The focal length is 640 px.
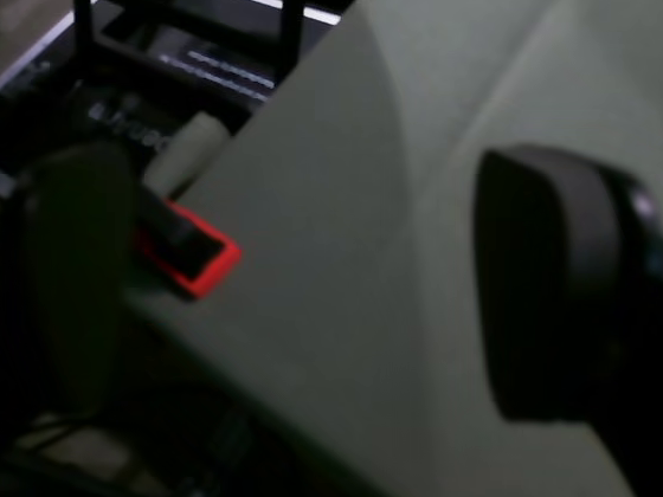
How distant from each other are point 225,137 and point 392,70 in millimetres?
97

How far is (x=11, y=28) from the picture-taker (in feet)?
5.629

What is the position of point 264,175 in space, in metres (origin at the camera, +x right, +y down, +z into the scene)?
(-0.033, -0.035, 0.309)

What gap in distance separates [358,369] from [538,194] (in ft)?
0.555

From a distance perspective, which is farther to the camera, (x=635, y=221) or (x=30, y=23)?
(x=30, y=23)

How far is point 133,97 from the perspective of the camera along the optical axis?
1032 millimetres

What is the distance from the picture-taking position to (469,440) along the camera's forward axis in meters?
0.223

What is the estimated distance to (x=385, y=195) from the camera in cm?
28.5

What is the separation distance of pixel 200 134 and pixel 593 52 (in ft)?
0.663

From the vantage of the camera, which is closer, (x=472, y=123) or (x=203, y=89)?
(x=472, y=123)

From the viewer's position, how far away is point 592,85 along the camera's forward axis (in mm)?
288

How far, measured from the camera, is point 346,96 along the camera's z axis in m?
0.323

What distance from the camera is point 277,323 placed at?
0.870ft

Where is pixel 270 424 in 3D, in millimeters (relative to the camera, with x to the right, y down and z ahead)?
(-24, 67, 248)

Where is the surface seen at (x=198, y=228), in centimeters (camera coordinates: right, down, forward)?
(-6.1, -0.9, 29.0)

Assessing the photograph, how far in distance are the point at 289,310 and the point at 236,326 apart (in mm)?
24

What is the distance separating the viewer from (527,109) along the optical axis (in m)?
0.290

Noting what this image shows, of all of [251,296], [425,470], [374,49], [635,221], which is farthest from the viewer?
[374,49]

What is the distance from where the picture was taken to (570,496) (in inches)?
8.17

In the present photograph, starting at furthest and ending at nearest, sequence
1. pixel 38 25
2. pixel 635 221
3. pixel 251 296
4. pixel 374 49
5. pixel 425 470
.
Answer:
pixel 38 25
pixel 374 49
pixel 251 296
pixel 425 470
pixel 635 221

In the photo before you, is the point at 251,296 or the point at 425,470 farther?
the point at 251,296

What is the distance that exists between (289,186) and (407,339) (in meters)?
0.097

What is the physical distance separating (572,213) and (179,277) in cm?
22.5
